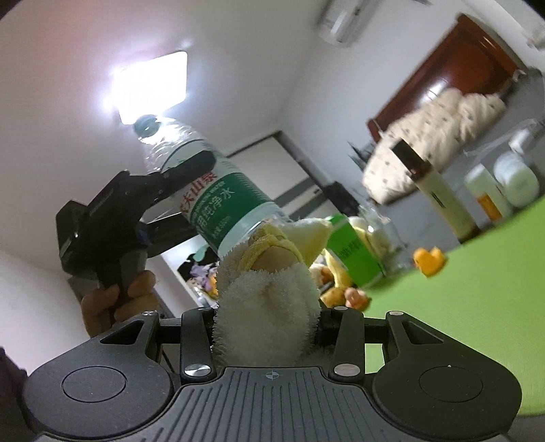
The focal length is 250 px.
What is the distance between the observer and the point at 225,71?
179.6 centimetres

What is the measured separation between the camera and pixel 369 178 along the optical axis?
4.815ft

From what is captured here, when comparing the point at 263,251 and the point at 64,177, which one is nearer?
the point at 263,251

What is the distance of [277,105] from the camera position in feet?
9.23

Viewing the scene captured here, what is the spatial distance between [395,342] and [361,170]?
2851mm

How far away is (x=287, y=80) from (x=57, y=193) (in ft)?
8.29

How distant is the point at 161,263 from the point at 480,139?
117.11 inches

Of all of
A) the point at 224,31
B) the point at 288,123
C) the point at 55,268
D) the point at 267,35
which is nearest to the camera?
the point at 224,31

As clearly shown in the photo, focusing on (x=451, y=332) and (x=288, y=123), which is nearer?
(x=451, y=332)

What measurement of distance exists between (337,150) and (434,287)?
274.1 centimetres

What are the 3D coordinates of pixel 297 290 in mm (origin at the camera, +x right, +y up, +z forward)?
(10, -22, 98)

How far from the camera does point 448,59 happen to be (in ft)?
3.97

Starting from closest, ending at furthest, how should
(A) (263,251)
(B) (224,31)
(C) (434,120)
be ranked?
(A) (263,251) → (C) (434,120) → (B) (224,31)

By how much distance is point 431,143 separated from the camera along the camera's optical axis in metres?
0.94

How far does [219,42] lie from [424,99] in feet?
5.50

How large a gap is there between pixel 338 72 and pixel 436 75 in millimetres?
1047

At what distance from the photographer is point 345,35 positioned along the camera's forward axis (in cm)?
169.3

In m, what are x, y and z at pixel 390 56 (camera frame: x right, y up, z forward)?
(1.027, 1.553, 1.628)

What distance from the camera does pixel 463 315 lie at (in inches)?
8.70

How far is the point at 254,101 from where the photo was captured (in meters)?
2.47

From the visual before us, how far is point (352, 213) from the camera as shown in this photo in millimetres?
2973

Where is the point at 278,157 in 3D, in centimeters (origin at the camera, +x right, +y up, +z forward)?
(8.3, 97.7, 314.0)

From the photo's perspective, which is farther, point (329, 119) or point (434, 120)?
point (329, 119)
